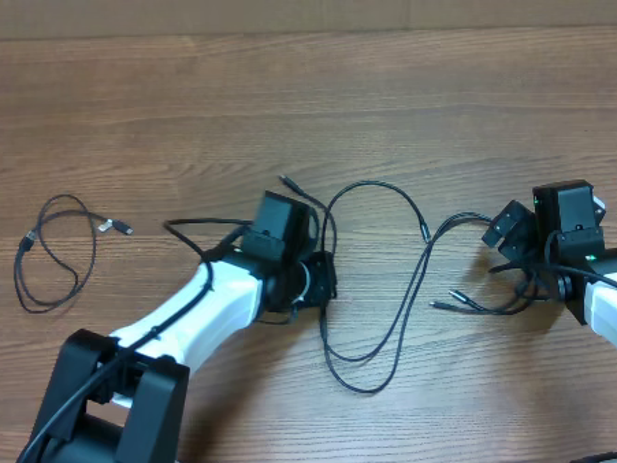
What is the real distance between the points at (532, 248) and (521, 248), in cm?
2.9
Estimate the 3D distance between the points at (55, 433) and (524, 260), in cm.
56.5
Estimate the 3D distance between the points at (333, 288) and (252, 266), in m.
0.181
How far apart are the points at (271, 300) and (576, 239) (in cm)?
33.3
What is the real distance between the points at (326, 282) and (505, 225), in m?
0.245
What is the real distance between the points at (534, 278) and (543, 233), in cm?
11.7
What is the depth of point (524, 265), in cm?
80.0
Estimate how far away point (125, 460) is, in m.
0.438
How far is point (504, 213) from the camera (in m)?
0.812
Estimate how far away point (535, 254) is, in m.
0.755
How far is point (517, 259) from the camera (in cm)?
80.1
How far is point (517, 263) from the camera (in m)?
0.802
